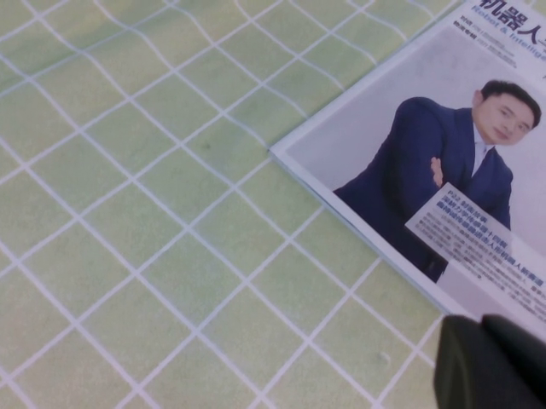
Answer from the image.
**Tell me the distance between the spot at pixel 118,238 and the spot at pixel 264,257. Use metres. No need to be exact. Reply in plain English.**
It's about 0.08m.

**The spot at pixel 178,217 and the spot at pixel 95,39: which is further from the camera? Reply in plain English.**
The more distant is the spot at pixel 95,39.

**Could you estimate how far the spot at pixel 118,238 is from the camera (metres)? No need to be exact. Reply in plain English.**
Somewhere near 0.29m.

